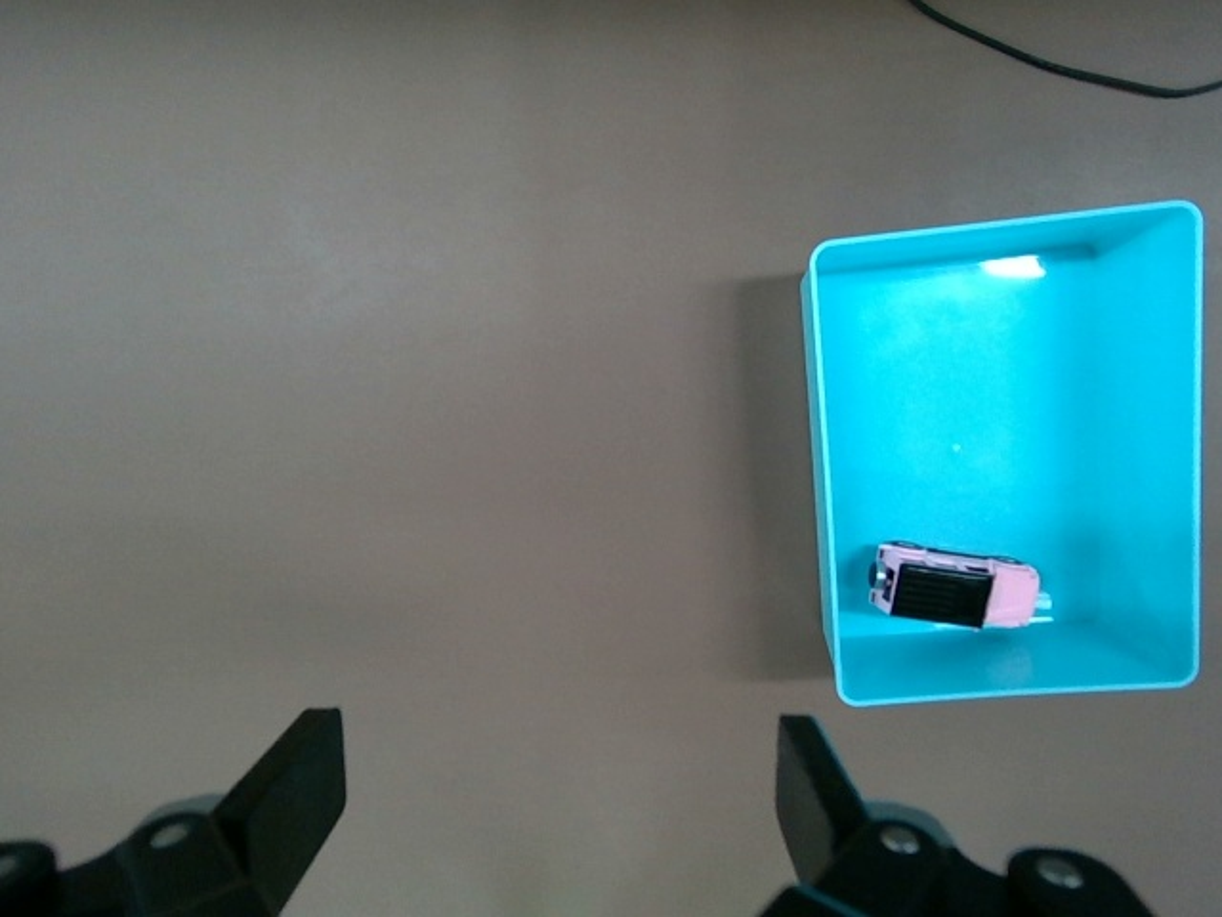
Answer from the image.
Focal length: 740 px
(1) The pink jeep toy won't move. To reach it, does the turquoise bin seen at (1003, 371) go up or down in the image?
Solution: down
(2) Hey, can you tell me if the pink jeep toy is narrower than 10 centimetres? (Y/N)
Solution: Y
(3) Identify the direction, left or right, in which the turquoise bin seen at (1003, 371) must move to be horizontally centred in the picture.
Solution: left
